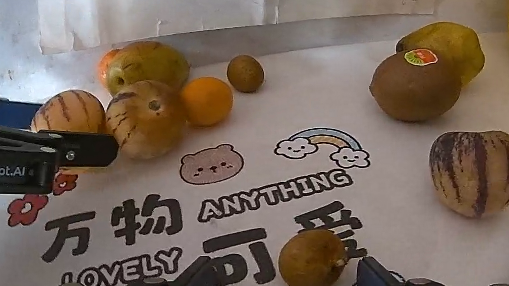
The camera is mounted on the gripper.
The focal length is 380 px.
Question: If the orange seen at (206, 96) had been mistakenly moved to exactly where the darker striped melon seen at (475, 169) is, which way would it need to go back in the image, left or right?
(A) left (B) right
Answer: (A) left

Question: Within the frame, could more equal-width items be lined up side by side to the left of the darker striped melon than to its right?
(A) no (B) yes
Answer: (B) yes

